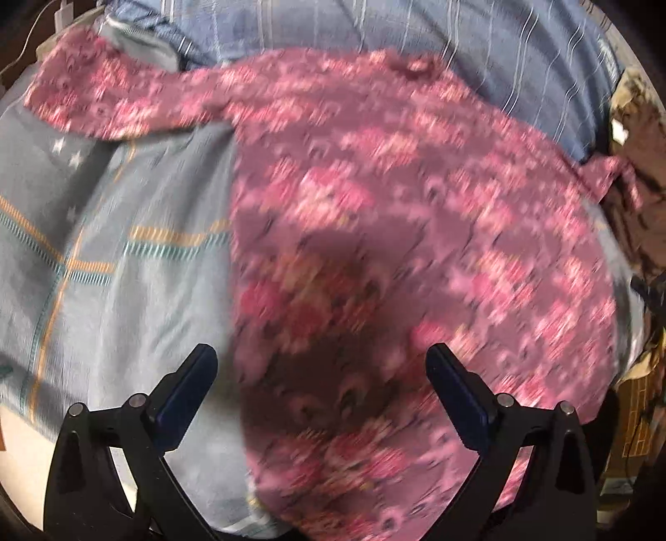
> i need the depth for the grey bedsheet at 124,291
around 0.147 metres
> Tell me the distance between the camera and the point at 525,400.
around 0.130 metres
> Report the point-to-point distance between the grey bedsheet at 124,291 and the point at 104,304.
around 0.023 metres
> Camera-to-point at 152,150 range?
around 0.204 metres
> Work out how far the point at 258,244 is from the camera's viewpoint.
around 0.153 metres
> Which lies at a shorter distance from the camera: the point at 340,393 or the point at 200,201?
the point at 340,393
